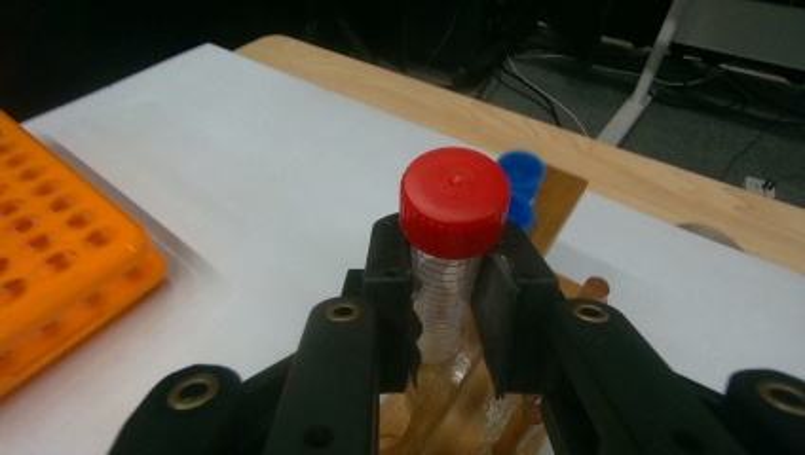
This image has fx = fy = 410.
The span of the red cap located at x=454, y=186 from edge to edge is 0.02 meters.
